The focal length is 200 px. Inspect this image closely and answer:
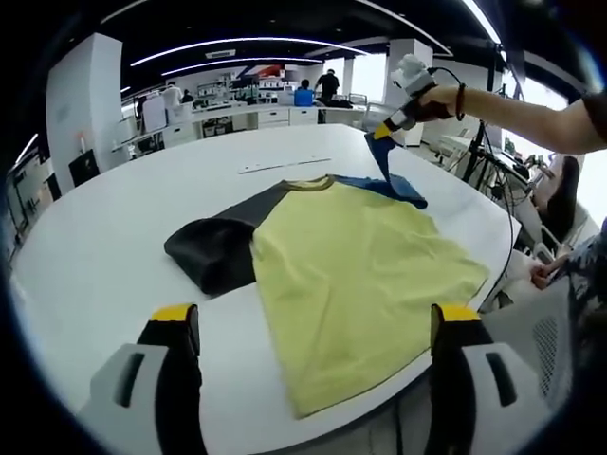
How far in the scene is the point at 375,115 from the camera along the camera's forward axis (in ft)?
8.571

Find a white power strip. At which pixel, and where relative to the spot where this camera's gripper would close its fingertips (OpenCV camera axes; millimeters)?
[285,166], offset (-78, -219, 445)

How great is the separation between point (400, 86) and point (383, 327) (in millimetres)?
387

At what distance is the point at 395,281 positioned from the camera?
10.14 inches

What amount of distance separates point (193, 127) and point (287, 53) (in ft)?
18.651

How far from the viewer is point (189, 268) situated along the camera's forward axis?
0.800 ft

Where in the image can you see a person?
(560, 190)

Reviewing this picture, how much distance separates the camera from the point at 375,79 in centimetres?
438.6

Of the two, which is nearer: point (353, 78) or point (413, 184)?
point (413, 184)

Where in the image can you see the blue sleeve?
[394, 180]

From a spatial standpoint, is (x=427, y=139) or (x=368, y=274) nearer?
(x=368, y=274)

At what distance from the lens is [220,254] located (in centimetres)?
26.3

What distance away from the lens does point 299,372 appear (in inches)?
6.30

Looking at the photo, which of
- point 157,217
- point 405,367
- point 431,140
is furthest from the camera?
point 431,140

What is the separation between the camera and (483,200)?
1.635 feet

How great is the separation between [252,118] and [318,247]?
2.589 metres

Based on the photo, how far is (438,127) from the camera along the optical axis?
3875 millimetres

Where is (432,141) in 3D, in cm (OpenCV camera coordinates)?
(305.0, -209.4, 415.6)

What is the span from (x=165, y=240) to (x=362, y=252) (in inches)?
13.81

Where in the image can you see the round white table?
[95,265]

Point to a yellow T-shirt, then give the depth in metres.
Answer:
(356, 275), 0.265 metres

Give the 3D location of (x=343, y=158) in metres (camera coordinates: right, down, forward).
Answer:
(0.106, -0.220, 0.649)
